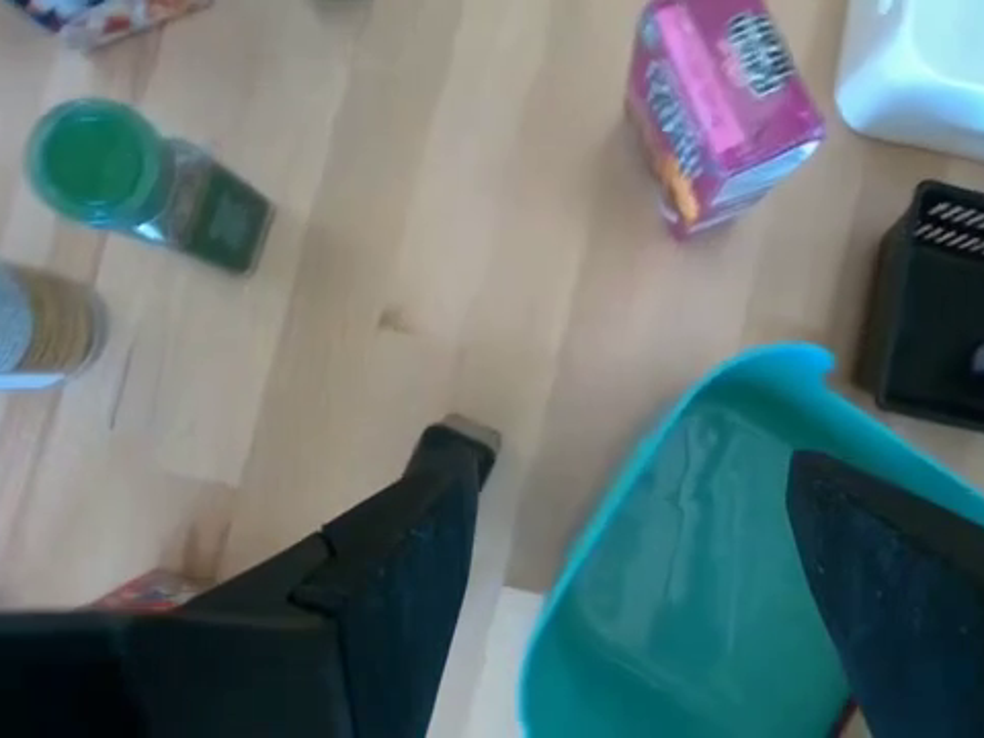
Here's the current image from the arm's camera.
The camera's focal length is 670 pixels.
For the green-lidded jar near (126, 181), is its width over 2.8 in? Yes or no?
no
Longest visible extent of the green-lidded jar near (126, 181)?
4.1 in
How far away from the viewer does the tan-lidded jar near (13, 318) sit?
10.5 in
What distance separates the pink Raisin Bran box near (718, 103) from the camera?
9.2 in
